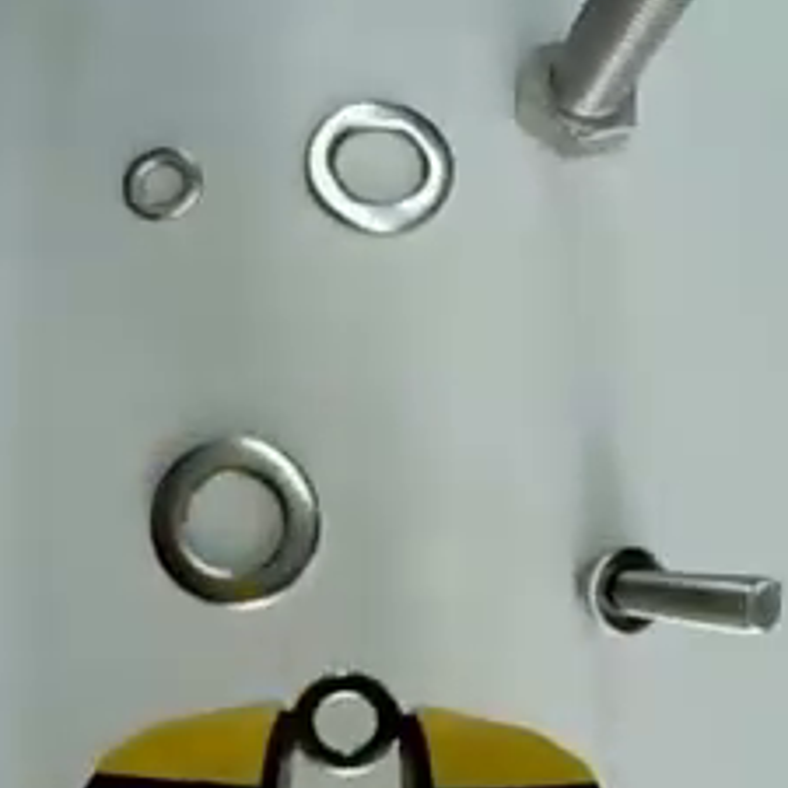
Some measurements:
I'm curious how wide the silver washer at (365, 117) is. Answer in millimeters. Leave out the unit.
33
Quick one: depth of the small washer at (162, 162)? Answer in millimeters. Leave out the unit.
170
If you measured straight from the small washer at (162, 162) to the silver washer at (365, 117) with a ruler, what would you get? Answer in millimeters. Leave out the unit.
50
